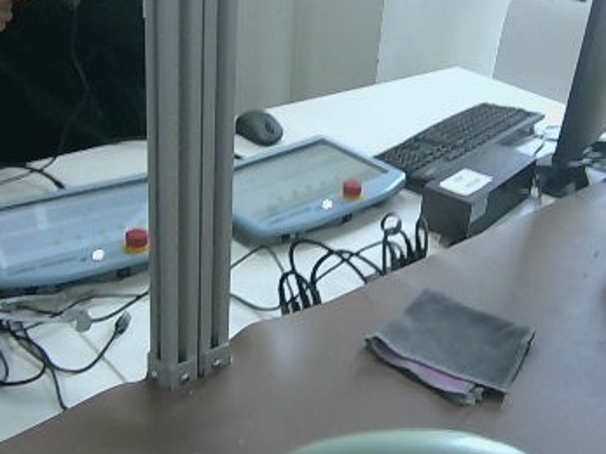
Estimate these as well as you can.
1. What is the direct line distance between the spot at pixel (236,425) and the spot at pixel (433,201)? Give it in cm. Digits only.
57.2
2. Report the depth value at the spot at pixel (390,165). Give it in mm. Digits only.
1243
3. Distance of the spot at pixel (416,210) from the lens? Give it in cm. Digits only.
116.4
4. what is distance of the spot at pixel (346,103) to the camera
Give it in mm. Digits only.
1515
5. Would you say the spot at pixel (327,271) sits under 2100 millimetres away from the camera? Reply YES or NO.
YES.
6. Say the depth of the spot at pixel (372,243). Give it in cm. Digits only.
107.9
